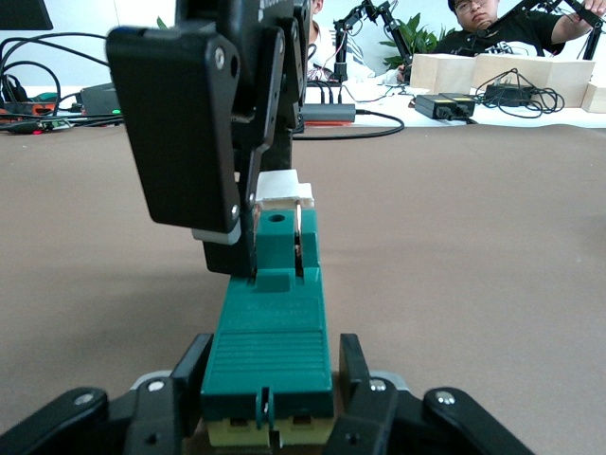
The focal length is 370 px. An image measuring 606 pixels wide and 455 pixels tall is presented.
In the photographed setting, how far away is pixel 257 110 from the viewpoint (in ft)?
0.44

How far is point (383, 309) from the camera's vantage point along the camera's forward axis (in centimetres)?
19.7

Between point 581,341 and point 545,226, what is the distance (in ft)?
0.43

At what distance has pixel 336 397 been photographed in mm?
150

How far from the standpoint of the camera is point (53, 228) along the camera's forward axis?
0.28 m

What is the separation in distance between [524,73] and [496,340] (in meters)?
0.84

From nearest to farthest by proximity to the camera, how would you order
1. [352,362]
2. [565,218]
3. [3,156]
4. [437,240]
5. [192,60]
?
[192,60]
[352,362]
[437,240]
[565,218]
[3,156]

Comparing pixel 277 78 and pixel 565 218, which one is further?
pixel 565 218

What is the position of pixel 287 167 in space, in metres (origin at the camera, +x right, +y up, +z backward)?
(-0.011, 0.038, -0.215)

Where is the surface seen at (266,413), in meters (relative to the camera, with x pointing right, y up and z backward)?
(-0.013, -0.058, -0.117)

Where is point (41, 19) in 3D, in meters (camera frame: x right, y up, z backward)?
(-0.476, 0.381, -0.656)

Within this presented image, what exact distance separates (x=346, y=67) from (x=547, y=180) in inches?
36.79

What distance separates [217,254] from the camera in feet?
0.53

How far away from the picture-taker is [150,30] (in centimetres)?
9.8

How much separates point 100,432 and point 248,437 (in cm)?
4.5

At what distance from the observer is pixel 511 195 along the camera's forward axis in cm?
33.3

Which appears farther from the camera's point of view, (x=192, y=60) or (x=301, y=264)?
(x=301, y=264)

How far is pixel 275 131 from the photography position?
19.8cm

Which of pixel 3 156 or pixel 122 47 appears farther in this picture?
pixel 3 156

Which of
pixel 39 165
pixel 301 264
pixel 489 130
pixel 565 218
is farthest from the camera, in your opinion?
pixel 489 130

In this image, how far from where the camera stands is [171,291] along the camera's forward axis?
0.697 ft

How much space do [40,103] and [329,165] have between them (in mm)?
615

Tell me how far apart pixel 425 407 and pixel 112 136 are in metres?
0.58
